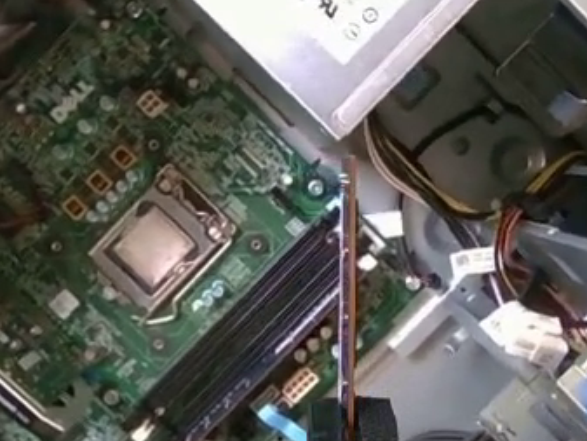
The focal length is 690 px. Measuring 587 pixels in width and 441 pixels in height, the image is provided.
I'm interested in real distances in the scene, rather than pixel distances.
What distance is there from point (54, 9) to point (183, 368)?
0.619ft

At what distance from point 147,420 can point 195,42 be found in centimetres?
19.9

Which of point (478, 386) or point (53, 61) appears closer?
point (53, 61)

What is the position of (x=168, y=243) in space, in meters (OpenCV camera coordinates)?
(-0.066, 0.012, 0.360)

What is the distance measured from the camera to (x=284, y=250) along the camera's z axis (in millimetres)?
360

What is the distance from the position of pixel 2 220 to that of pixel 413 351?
234 millimetres

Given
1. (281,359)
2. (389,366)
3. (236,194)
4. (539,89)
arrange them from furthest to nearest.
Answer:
(389,366)
(236,194)
(281,359)
(539,89)

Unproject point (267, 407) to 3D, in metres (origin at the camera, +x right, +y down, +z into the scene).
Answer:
(-0.013, 0.095, 0.350)

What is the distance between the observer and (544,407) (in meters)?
0.330

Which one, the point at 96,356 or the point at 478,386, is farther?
the point at 478,386

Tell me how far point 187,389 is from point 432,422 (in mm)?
141

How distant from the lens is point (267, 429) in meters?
0.374

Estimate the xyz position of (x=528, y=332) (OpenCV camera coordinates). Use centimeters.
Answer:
(8.7, 4.1, 25.5)

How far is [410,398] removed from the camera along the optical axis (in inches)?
15.37

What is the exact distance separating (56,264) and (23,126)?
0.074 metres

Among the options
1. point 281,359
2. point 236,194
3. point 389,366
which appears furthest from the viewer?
point 389,366

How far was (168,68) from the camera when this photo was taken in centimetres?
35.7

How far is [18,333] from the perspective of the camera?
330 millimetres

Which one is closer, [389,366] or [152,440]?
[152,440]

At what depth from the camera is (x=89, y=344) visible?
0.369 metres

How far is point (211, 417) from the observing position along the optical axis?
35.2cm

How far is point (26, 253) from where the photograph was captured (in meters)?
0.365

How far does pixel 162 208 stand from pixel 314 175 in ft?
0.265
